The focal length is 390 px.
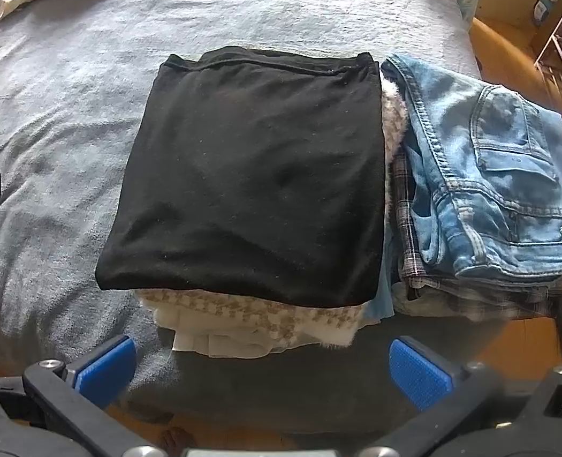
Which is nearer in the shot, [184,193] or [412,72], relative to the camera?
[184,193]

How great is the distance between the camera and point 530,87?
49.79 inches

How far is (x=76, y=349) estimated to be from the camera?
40.9cm

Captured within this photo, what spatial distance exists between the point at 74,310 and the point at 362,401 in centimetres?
34.8

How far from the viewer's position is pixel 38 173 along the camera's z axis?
494 millimetres

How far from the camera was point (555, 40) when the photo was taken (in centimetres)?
115.4

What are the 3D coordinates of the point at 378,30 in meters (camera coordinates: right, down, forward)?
(0.172, -0.347, 0.626)

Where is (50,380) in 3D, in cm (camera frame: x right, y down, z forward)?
(-5.2, 3.4, 7.5)

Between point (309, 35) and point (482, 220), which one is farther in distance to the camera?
point (309, 35)

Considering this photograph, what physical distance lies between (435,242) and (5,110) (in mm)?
668

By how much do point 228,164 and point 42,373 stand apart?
25.1 cm

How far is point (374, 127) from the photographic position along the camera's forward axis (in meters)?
0.339

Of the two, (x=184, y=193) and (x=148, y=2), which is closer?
(x=184, y=193)

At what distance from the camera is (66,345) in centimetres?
41.1

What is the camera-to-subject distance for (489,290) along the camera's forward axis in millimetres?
365

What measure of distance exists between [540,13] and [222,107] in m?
1.817

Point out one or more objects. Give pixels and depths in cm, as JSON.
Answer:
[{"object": "folded jeans", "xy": [495, 173], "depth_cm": 36.7}, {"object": "folded black garment", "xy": [255, 173], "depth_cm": 30.9}]

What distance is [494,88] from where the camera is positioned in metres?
0.399
